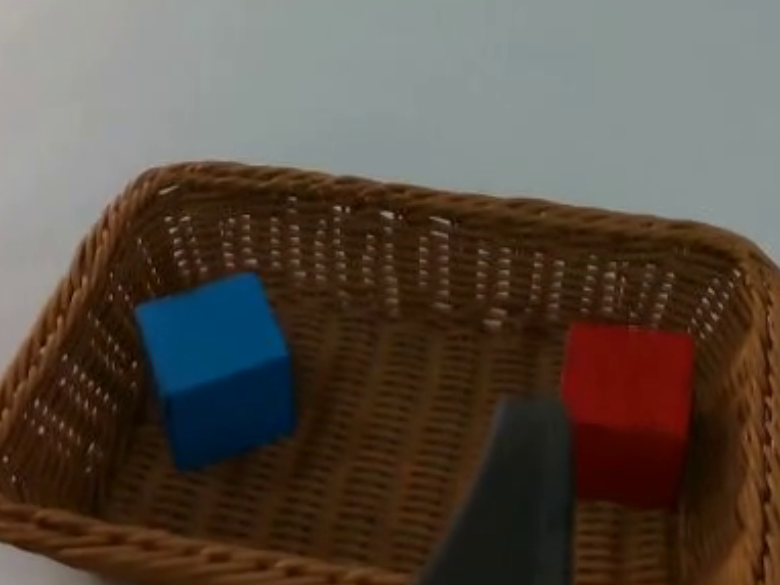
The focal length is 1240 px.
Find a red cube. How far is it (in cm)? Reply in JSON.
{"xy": [625, 385], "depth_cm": 47.9}
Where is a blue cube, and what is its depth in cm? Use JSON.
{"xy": [215, 344], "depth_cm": 49.1}
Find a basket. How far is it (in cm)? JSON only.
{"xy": [424, 303], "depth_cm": 57.0}
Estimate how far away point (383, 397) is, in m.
0.540
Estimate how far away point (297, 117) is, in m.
0.689
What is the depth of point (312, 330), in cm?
56.7
